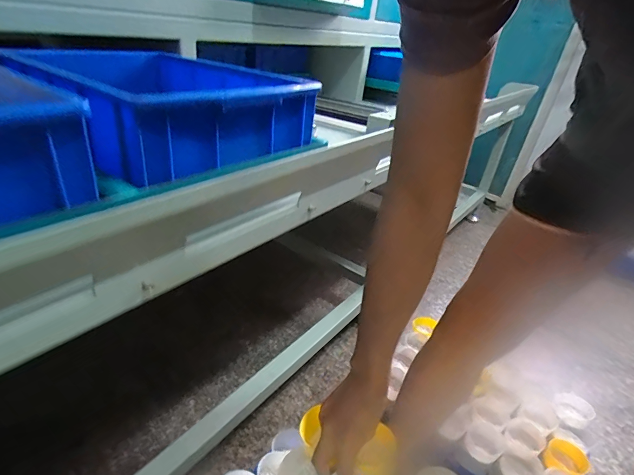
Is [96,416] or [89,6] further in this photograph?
[96,416]

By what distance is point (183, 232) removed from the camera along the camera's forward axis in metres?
0.380

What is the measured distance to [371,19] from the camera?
115.7cm

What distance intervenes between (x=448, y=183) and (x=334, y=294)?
0.952 metres

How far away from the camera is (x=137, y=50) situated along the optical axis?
2.099 ft

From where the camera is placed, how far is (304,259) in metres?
1.358

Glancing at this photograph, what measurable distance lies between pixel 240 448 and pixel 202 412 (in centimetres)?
12.3

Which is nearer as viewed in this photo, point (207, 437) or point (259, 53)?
point (207, 437)

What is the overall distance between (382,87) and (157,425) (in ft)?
4.033

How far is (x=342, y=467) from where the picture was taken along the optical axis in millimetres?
420

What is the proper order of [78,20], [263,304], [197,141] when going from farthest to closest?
[263,304], [78,20], [197,141]

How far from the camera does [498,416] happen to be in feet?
2.424

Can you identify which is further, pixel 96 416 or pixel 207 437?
pixel 96 416

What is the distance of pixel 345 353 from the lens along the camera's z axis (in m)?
1.037

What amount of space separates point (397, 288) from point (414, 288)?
18 mm

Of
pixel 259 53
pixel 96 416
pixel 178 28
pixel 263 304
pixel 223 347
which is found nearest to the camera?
pixel 178 28

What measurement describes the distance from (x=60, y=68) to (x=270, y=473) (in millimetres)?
702

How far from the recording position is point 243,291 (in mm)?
1223

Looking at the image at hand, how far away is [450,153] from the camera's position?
0.333 meters

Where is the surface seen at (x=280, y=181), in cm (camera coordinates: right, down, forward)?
(-4.8, -7.2, 46.2)

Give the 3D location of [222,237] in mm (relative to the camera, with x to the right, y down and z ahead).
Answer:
(-117, 0, 443)

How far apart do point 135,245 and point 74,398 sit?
2.315 ft

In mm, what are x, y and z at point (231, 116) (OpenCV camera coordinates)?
(-95, -133, 396)
